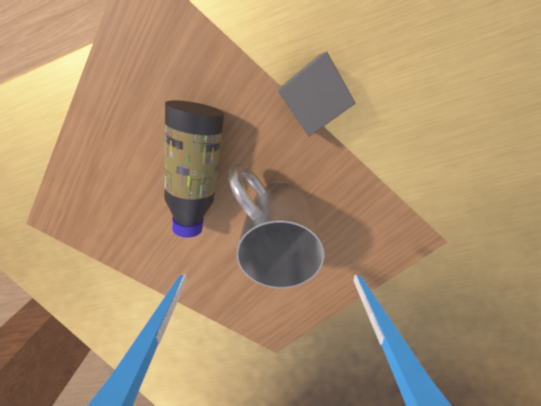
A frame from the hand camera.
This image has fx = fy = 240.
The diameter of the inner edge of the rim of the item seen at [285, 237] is 6.7 cm.
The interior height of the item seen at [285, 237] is 7.5 cm.
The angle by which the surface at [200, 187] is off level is 39 degrees.
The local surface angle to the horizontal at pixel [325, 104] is 0 degrees.
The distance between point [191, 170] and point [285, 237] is 12.5 cm.
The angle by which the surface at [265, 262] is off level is 89 degrees.
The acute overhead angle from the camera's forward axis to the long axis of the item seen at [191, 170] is 9 degrees.
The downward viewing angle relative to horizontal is 61 degrees.
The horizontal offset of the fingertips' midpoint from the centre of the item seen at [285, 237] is 2.1 cm.
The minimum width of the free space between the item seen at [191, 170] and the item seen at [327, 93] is 4.7 cm.
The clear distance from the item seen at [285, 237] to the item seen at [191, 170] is 1.7 cm.
